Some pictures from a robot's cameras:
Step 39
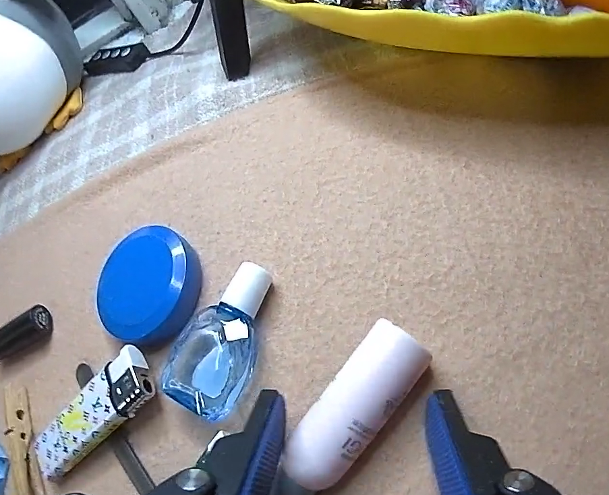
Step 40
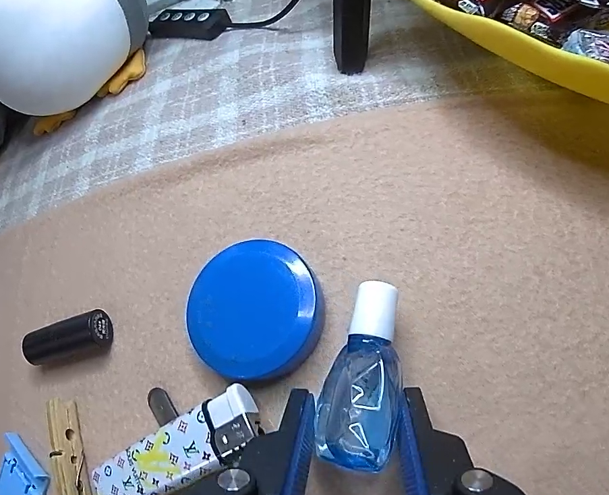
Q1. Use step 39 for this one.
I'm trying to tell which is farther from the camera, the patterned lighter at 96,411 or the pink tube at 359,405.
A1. The patterned lighter is the farther one.

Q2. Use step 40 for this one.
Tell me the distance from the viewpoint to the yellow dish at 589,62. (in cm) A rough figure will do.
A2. The depth is 10 cm.

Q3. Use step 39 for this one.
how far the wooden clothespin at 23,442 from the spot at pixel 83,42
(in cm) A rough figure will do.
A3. 32 cm or so.

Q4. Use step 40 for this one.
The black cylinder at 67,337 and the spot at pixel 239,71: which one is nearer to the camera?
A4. The black cylinder at 67,337 is in front.

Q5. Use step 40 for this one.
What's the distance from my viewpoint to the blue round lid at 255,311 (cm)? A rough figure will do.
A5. It's roughly 14 cm from the lens.

